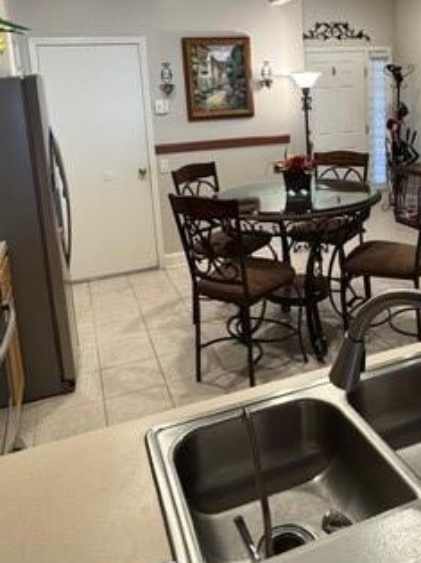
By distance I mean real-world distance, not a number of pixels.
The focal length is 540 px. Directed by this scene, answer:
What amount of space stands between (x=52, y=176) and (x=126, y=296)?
1.74m

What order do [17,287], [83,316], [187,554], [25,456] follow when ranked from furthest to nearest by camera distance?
[83,316] > [17,287] > [25,456] > [187,554]

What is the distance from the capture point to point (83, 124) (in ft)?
15.1

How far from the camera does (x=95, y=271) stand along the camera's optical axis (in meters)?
5.00

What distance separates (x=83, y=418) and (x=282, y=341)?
124 centimetres

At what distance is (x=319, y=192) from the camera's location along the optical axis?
3513 mm

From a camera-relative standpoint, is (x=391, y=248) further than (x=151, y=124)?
No

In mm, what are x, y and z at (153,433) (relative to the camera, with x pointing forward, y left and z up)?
(1164, 105, -284)

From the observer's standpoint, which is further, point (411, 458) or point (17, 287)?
point (17, 287)

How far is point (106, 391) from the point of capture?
3192mm

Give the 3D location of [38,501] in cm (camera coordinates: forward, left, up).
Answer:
(102, 28, -35)

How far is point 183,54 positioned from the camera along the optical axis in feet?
15.1

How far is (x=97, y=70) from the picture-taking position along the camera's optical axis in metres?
4.49

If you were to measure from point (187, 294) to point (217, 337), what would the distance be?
914 mm

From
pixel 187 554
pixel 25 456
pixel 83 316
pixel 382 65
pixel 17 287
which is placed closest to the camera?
pixel 187 554

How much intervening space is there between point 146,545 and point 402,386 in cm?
71

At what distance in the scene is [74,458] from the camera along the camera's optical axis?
1.13 meters

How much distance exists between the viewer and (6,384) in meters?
2.40

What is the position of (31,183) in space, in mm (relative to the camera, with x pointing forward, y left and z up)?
(2854, 905, 519)

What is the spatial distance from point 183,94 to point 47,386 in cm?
278

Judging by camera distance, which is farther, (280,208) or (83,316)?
(83,316)

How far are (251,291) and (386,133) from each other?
4164 millimetres

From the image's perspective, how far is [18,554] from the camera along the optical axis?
91 centimetres
